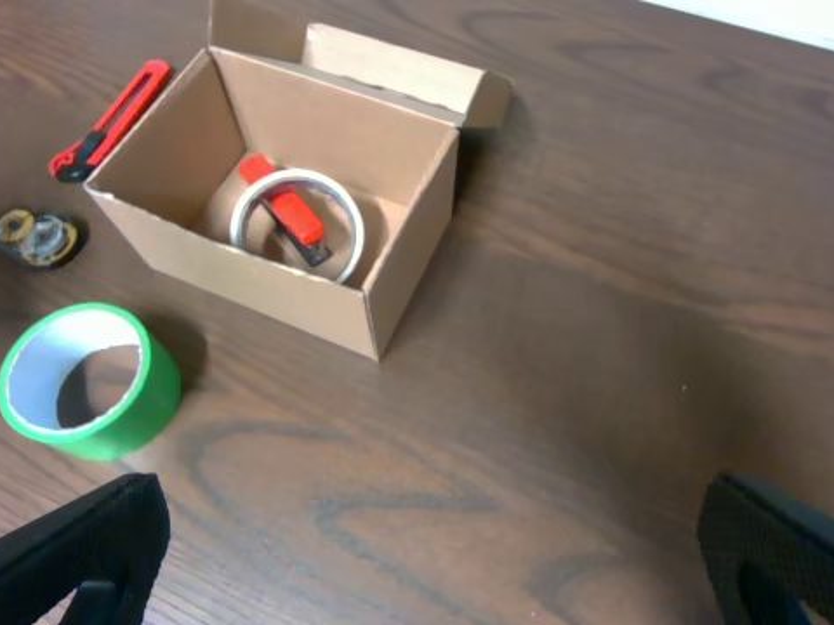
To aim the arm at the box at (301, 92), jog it 92 mm left and 46 mm up.
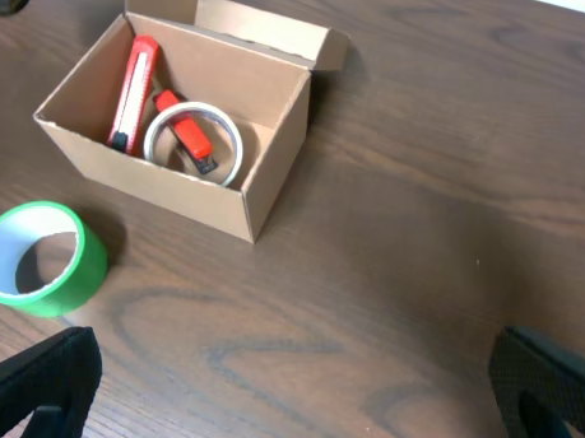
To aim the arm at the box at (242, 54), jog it 47 mm left and 42 mm up.
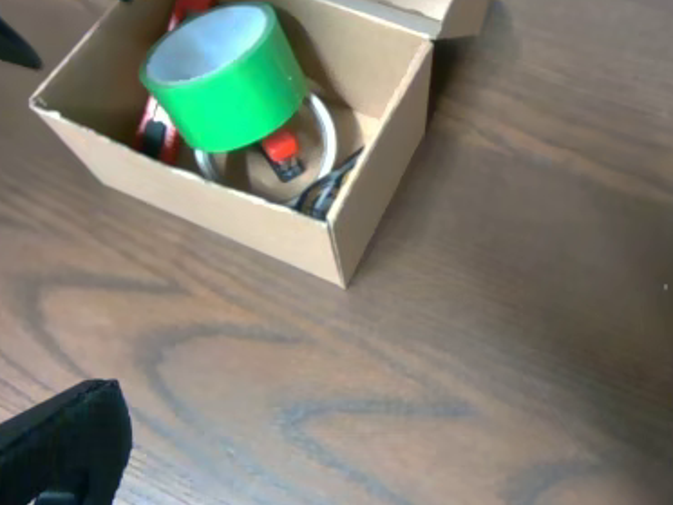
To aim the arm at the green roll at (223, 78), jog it 100 mm left and 2 mm up.
